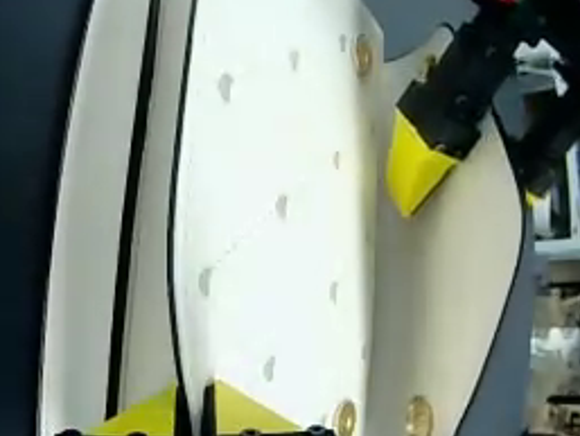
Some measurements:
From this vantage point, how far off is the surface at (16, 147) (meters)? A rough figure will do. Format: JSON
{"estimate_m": 0.12}
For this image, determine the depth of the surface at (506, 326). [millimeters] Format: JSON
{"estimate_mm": 554}
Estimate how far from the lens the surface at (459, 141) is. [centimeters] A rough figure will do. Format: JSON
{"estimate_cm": 19}
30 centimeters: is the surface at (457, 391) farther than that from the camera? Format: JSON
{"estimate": false}
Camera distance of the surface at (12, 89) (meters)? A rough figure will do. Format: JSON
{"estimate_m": 0.12}
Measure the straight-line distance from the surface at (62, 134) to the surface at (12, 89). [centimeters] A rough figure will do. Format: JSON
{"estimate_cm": 2}
